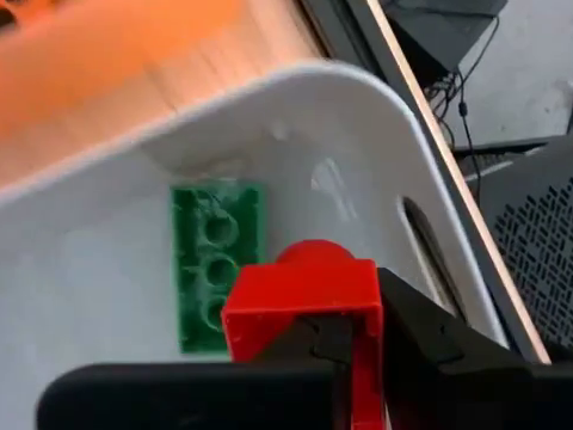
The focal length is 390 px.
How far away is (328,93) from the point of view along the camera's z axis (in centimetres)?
9.5

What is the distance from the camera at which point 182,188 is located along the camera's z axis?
0.449ft

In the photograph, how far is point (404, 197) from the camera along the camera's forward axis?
4.20 inches

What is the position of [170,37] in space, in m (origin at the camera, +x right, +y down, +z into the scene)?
(-0.045, -0.070, 0.157)

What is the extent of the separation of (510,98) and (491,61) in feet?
0.343

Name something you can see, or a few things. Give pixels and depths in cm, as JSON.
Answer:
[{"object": "small red brick", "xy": [300, 303], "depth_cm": 7.6}, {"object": "flat green brick", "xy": [217, 263], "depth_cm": 14.0}]

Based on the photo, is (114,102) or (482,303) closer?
(482,303)

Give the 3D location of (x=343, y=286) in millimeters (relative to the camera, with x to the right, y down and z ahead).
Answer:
(12, 15, 82)

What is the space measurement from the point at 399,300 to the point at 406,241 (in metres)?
0.041

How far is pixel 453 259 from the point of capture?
0.094 m

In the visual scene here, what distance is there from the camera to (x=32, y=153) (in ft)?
0.526

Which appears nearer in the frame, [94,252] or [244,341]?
[244,341]

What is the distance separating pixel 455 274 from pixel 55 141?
15.5 centimetres

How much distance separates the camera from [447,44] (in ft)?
1.588

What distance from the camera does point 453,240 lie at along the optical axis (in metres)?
0.089

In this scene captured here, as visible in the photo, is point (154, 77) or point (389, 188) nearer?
point (389, 188)

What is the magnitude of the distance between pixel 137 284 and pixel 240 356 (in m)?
0.100

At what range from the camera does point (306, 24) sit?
0.157m
